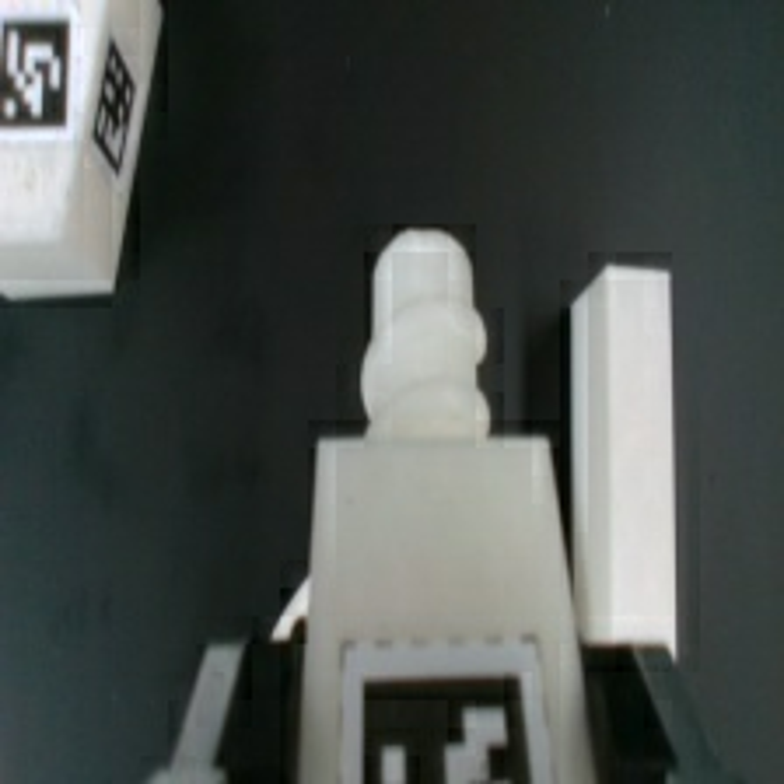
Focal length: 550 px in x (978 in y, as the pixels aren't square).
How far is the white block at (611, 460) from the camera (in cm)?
16.8
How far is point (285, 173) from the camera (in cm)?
20.4
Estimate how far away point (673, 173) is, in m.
0.213
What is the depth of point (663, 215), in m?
0.211
